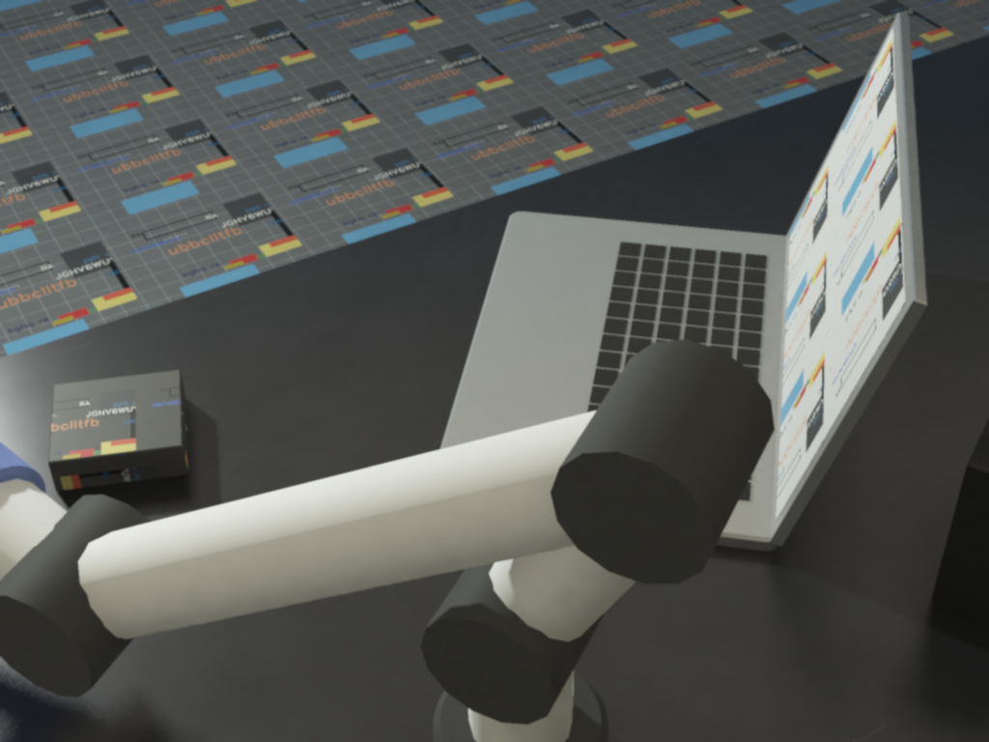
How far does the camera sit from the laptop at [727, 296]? Depth: 1108 mm.
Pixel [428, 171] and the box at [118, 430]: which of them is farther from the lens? The farther one is pixel [428, 171].
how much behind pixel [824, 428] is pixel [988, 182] Something like 360 mm.
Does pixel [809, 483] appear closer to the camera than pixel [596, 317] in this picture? yes
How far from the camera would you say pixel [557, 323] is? I'd say 1086 mm.
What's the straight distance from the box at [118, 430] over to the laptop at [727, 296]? Roughly 443 mm in a straight line.
